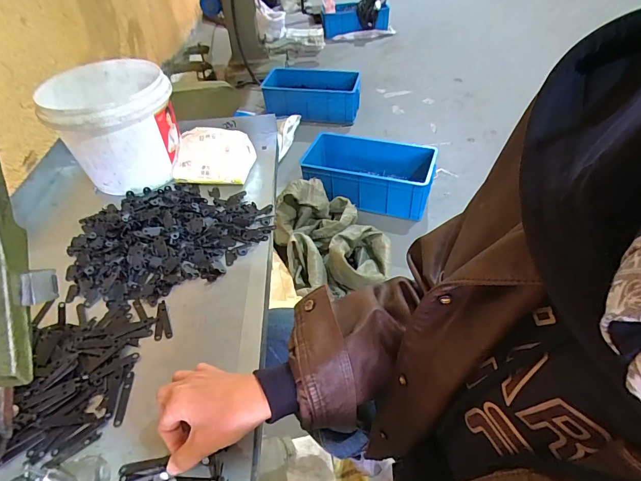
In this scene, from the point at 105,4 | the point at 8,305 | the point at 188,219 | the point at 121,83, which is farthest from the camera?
the point at 105,4

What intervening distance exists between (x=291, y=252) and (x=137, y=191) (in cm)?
81.6

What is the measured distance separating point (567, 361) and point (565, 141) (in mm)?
113

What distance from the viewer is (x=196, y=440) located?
30.1 centimetres

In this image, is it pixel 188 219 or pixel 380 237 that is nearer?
pixel 188 219

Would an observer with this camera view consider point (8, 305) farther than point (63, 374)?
No

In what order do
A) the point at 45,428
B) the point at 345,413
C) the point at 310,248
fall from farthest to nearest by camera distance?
1. the point at 310,248
2. the point at 45,428
3. the point at 345,413

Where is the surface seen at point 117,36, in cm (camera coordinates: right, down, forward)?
(-123.7, -124.6, 232.4)

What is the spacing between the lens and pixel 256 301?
0.456 meters

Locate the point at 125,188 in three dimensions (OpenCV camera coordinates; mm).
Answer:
(-320, -85, 626)

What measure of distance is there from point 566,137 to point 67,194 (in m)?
0.733

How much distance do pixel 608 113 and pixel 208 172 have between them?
0.538m

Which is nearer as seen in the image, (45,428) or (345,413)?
(345,413)

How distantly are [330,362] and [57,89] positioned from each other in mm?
636

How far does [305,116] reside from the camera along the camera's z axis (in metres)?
2.306

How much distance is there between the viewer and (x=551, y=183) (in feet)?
0.614

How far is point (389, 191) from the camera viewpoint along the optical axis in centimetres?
168.4

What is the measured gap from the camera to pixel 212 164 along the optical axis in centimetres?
61.0

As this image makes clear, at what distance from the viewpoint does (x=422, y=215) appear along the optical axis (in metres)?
1.750

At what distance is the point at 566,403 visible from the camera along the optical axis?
0.180 m

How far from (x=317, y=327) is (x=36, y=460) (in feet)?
0.949

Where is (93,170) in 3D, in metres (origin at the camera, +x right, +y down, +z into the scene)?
(-0.364, -0.112, 0.613)

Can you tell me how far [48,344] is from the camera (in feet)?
1.415
